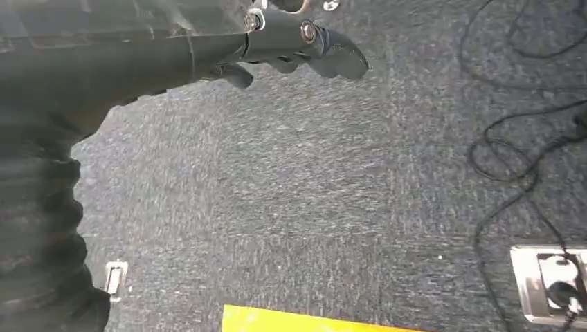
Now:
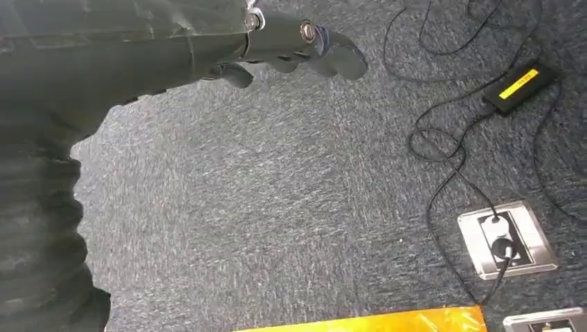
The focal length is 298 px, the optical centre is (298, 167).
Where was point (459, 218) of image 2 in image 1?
[514, 248]
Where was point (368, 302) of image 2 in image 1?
[391, 313]
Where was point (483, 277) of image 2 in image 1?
[530, 319]
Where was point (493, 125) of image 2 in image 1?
[580, 151]
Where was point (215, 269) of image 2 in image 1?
[236, 242]
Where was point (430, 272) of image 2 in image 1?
[467, 298]
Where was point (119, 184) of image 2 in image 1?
[154, 137]
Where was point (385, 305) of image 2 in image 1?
[409, 320]
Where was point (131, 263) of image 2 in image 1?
[156, 217]
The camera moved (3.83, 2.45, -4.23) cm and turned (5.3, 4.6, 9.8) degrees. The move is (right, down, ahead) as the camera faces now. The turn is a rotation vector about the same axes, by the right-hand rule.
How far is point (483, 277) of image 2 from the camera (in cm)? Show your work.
In image 1: (530, 319)
Lens distortion: small
Corrected for the turn = (530, 319) rotated by (-5.3, -4.6, -9.8) degrees = (527, 305)
Disparity in x = 527 − 483 = 44 px
Pixels from centre = 527 − 298 = 229 px
Depth = (focal length × move right − pixels from centre × move ahead) ÷ disparity = (298 × 3.83 − 229 × (-4.23)) ÷ 44 = (1141.34 − (-968.67)) ÷ 44 = 2110.01 ÷ 44 = 48.0 cm
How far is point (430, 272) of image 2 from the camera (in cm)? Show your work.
In image 1: (467, 298)
Lens distortion: small
Corrected for the turn = (467, 298) rotated by (-5.3, -4.6, -9.8) degrees = (465, 296)
Disparity in x = 465 − 430 = 35 px
Pixels from centre = 465 − 298 = 167 px
Depth = (focal length × move right − pixels from centre × move ahead) ÷ disparity = (298 × 3.83 − 167 × (-4.23)) ÷ 35 = (1141.34 − (-706.41)) ÷ 35 = 1847.75 ÷ 35 = 52.8 cm
